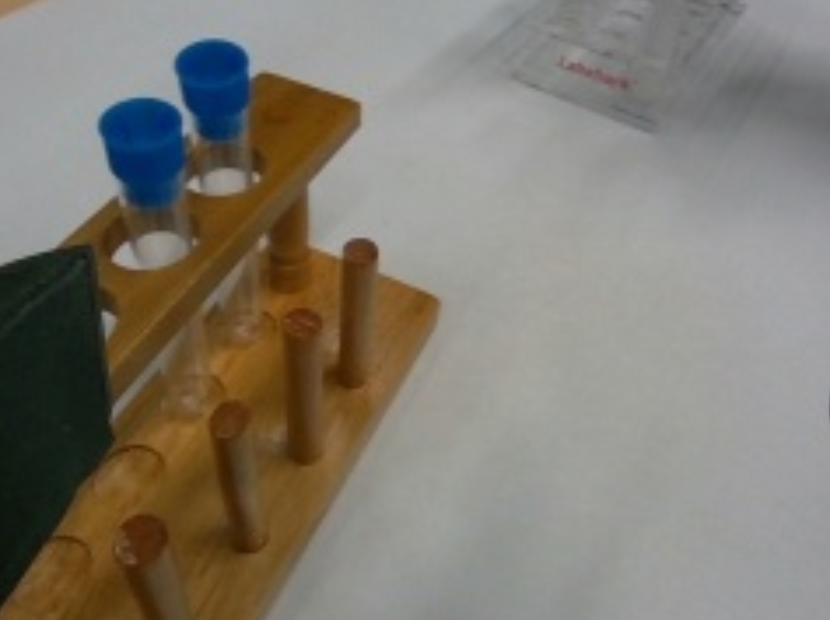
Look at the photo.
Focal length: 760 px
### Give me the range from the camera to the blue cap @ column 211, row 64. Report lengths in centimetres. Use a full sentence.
The blue cap @ column 211, row 64 lies at roughly 17 cm from the camera.

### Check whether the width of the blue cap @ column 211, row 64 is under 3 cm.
yes

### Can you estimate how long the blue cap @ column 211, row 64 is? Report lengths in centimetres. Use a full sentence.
The longest side of the blue cap @ column 211, row 64 is approximately 2 cm.

